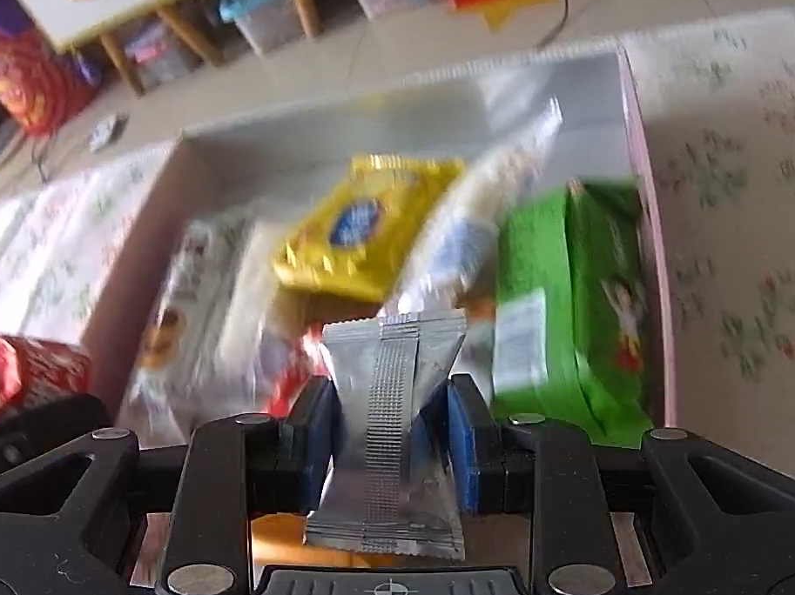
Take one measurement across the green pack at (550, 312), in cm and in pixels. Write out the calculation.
Real size: about 4.9 cm
Edge pixels: (497, 311), (643, 314)
Size in the image = sqrt((643 - 497)^2 + (314 - 311)^2) = 146 px
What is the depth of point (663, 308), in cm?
19.3
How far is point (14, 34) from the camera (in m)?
1.238
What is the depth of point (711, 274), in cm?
24.0
